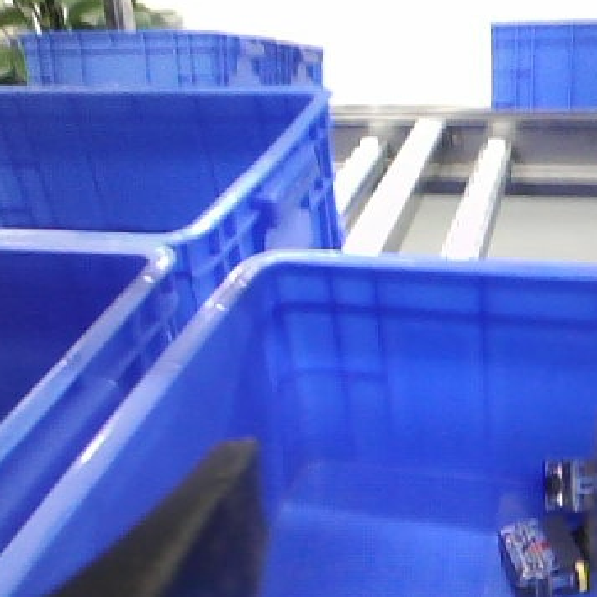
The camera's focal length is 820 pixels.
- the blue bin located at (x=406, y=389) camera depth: 50.7cm.
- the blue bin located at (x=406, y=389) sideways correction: 0.5cm left.
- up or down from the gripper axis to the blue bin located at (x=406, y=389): Down.
